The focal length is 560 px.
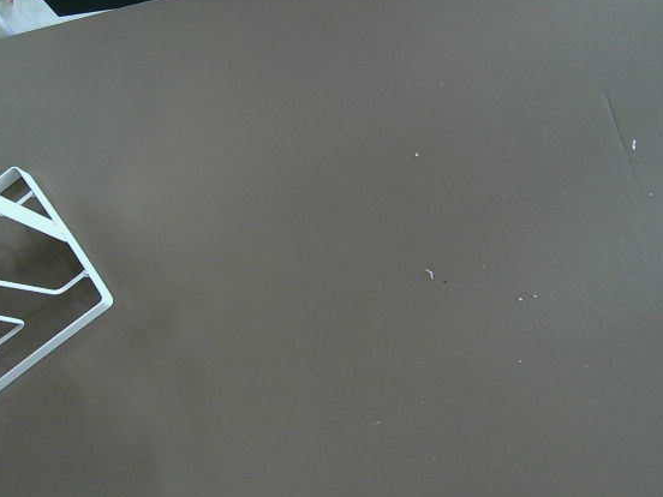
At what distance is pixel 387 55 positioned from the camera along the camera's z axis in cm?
42.5

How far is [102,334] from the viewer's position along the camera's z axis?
396 mm

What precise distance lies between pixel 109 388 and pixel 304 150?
220 mm

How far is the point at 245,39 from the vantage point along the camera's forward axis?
440mm

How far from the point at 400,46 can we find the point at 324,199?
13.2 cm

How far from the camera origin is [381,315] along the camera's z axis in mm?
381

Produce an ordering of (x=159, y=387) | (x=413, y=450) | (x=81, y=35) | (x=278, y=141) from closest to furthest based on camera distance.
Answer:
1. (x=413, y=450)
2. (x=159, y=387)
3. (x=278, y=141)
4. (x=81, y=35)

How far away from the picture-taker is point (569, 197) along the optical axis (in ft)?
1.272

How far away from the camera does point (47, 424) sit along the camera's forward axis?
1.264 ft

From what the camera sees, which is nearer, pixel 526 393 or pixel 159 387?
pixel 526 393

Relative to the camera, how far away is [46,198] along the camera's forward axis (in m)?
0.425

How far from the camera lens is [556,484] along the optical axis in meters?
0.347

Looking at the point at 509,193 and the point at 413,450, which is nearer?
the point at 413,450

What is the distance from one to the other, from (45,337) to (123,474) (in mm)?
114

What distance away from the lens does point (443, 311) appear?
0.378m

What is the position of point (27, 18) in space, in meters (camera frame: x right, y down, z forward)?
(-0.316, -0.239, 0.580)

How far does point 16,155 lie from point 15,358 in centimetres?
15.9

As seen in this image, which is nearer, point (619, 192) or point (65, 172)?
point (619, 192)

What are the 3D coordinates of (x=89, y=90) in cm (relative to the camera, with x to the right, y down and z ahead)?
(-19.2, -12.5, 44.3)

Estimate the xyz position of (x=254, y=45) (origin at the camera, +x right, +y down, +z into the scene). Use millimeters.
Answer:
(-60, -158, 438)

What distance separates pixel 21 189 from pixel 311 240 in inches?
9.05

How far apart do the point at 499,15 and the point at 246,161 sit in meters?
0.217

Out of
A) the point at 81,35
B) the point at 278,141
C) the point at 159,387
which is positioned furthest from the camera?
the point at 81,35
